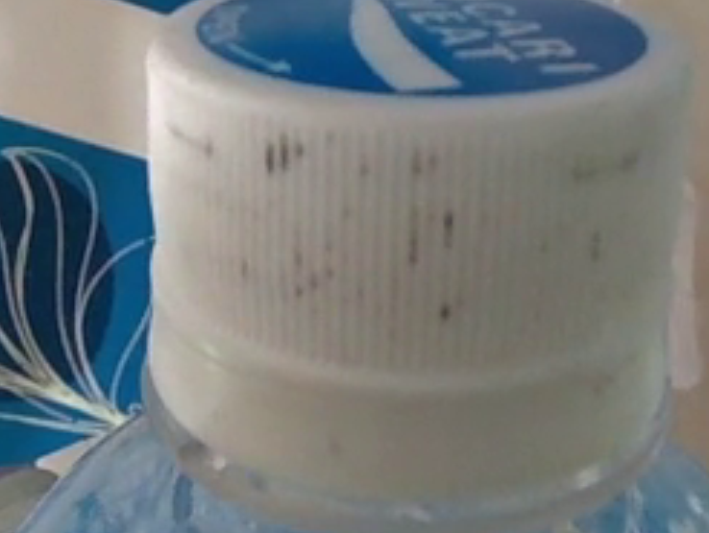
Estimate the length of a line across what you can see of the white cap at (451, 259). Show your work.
Real size ≈ 3.4 cm
Edges: (154, 259), (672, 259)
Size in pixels = 672 - 154 = 518 px
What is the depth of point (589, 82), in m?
0.07
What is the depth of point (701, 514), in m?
0.08
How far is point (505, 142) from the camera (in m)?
0.07
